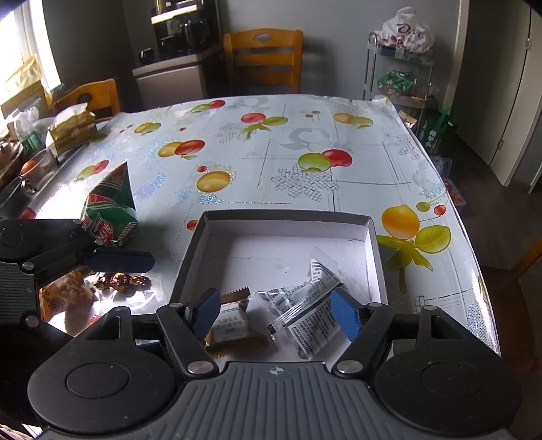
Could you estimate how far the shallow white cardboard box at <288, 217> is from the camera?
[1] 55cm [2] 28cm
[2]
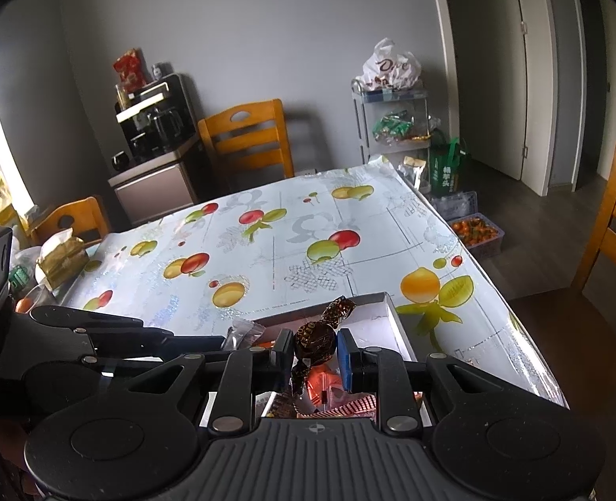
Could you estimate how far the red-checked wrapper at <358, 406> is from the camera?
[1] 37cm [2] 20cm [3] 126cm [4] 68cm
[2]
